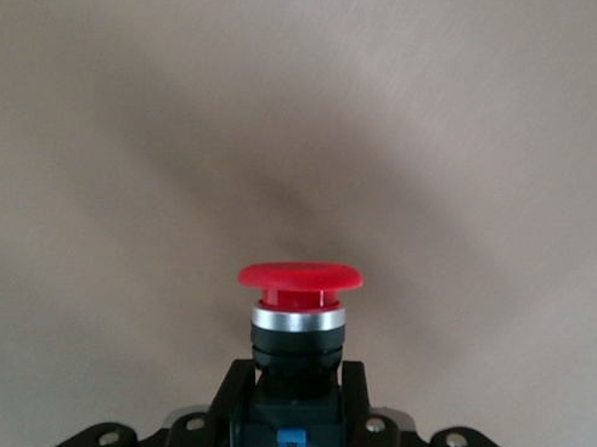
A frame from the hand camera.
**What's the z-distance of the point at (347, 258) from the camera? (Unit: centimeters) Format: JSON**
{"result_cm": 23.3}

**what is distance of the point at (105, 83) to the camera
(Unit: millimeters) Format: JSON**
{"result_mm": 222}

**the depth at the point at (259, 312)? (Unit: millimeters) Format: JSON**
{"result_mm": 141}

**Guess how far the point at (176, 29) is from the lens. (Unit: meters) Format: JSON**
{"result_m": 0.213}

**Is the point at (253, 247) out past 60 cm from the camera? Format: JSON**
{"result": false}

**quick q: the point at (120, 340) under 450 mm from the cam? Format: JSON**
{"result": true}

